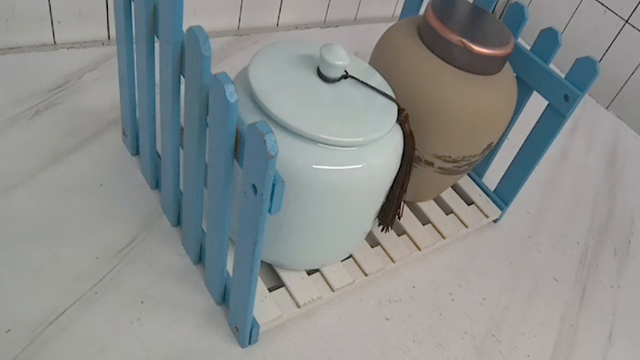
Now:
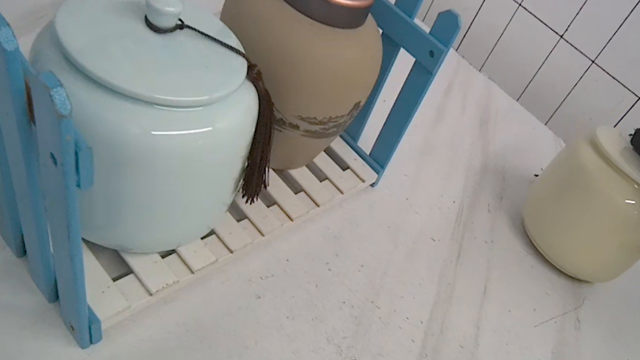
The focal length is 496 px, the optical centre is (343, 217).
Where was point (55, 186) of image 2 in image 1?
[248, 210]
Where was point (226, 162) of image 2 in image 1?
[372, 194]
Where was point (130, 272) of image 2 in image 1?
[282, 285]
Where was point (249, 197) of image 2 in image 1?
[385, 226]
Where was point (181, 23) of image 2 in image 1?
[346, 73]
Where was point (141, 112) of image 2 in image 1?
[308, 148]
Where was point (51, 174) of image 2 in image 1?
[247, 201]
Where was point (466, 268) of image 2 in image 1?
[591, 312]
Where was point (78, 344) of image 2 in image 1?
[239, 343]
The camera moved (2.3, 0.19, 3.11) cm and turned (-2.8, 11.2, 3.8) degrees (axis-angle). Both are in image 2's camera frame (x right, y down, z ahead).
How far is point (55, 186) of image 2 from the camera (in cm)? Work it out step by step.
Same point in image 1: (248, 210)
Lens distortion: small
Corrected for the turn = (248, 210) rotated by (2.8, -11.2, -3.8) degrees = (141, 195)
Disparity in x = 141 - 55 = 86 px
Pixels from centre = 141 - 343 = -202 px
Depth = (focal length * move right - pixels from centre * move ahead) / disparity = (496 * 2.3 - (-202) * 3.11) / 86 = (1140.8 - (-628.22)) / 86 = 1769.02 / 86 = 20.6 cm
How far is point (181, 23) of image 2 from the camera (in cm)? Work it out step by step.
Same point in image 1: (346, 73)
Lens distortion: small, but non-square pixels can throw off triangulation
Depth ~ 26.8 cm
